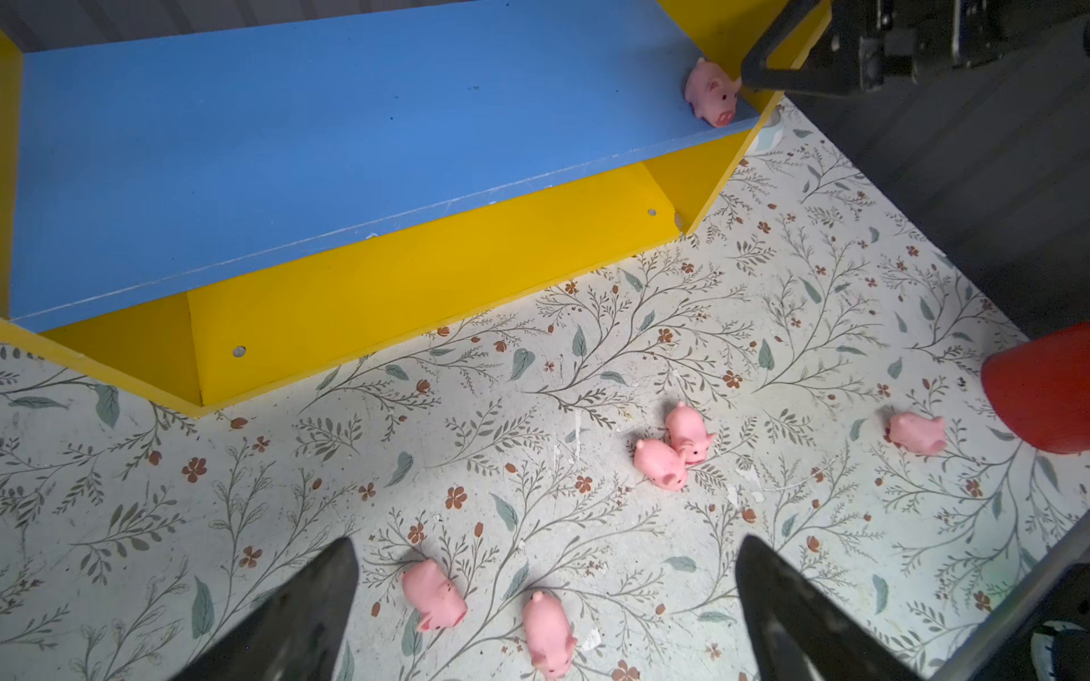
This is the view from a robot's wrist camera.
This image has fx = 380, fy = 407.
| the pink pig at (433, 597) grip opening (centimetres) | 3.0 |
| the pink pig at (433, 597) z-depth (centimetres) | 25.1 |
